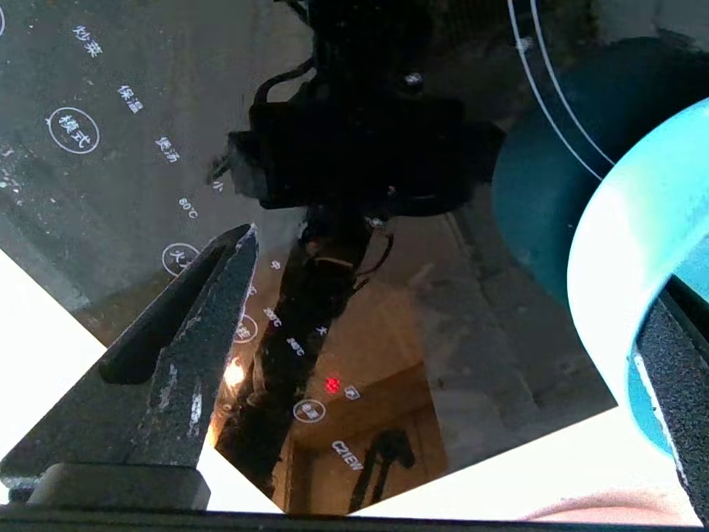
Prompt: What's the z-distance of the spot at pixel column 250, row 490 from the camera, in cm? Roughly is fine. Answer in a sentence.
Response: The depth of the spot at pixel column 250, row 490 is 21 cm.

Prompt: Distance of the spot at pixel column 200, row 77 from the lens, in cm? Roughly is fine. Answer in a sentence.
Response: Relative to the camera, the spot at pixel column 200, row 77 sits at a depth of 13 cm.

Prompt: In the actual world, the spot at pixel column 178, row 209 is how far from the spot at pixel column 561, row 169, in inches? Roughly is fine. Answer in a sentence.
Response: The spot at pixel column 561, row 169 lies at a distance from the spot at pixel column 178, row 209 of about 5 in.

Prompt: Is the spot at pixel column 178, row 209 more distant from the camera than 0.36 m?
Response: no

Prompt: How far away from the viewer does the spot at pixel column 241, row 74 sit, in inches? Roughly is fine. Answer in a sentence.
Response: From the viewpoint of this photo, the spot at pixel column 241, row 74 is 5 in away.

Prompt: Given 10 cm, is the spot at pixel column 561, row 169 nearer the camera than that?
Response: no

